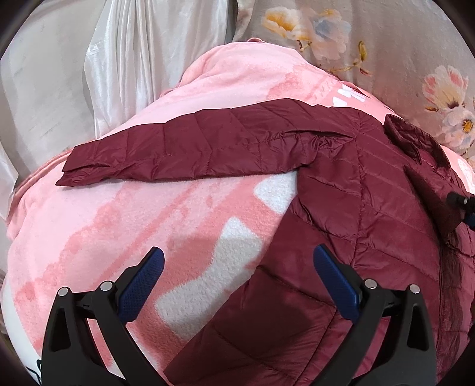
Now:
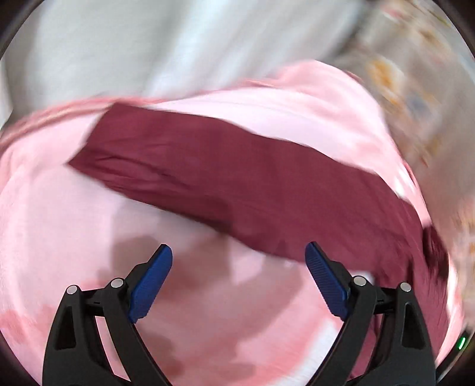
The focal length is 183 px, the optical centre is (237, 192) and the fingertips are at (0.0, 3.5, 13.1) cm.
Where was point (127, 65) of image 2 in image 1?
[74, 124]
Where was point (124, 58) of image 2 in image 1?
[72, 120]
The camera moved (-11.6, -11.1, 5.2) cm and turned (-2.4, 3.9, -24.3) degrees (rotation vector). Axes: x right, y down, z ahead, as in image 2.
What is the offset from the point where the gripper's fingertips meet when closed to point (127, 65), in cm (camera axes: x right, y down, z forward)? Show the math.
In image 1: (74, 124)
Lens distortion: too large to triangulate
Depth ≈ 15.7 cm
Right of the camera ≈ -14.0 cm
Down from the camera ≈ -16.2 cm
Offset = (right, down, depth) − fingertips = (-14.0, -16.2, 15.7) − (0.0, 3.5, 13.1) = (-14.0, -19.7, 2.6) cm
Between the fingers? no
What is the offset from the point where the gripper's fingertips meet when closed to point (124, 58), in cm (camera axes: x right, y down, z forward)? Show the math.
In image 1: (72, 120)
Lens distortion: too large to triangulate
Depth ≈ 14.5 cm
Right of the camera ≈ -13.8 cm
Down from the camera ≈ -16.5 cm
Offset = (right, down, depth) − fingertips = (-13.8, -16.5, 14.5) − (0.0, 3.5, 13.1) = (-13.8, -20.0, 1.4) cm
Between the fingers? no
